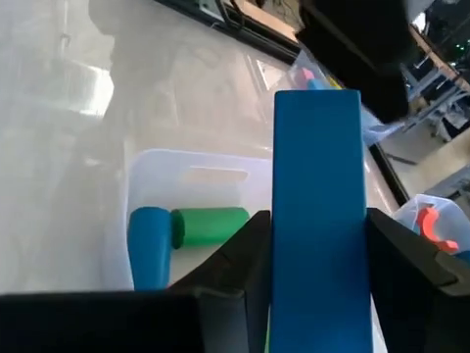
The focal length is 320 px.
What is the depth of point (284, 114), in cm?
10.6
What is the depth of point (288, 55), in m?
0.580
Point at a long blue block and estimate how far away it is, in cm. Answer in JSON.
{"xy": [320, 324], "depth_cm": 9.2}
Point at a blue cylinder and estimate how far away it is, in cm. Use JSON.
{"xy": [149, 238], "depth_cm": 20.2}
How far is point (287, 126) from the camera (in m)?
0.105
